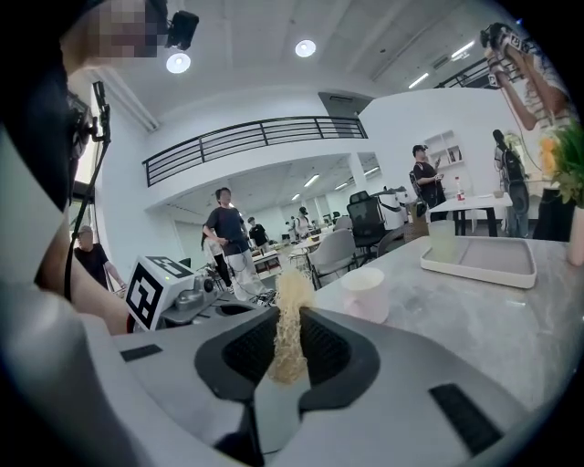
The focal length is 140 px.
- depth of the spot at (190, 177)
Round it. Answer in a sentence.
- The depth of the spot at (190, 177) is 233cm.
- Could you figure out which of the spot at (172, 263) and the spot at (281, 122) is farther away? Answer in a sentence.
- In this photo, of the spot at (172, 263) and the spot at (281, 122), the more distant one is the spot at (281, 122).
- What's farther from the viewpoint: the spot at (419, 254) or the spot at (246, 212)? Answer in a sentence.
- Seen from the camera, of the spot at (419, 254) and the spot at (246, 212) the further one is the spot at (246, 212).
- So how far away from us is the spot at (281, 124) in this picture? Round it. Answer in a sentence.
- From the lens, the spot at (281, 124) is about 284cm away.
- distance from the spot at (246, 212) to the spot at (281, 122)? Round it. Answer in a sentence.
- In the real scene, the spot at (246, 212) and the spot at (281, 122) are separated by 336cm, point to point.
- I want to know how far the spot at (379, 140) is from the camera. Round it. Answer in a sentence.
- From where the picture was taken, the spot at (379, 140) is about 300cm away.
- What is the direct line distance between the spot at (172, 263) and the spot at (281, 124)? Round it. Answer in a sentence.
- The straight-line distance between the spot at (172, 263) and the spot at (281, 124) is 391cm.
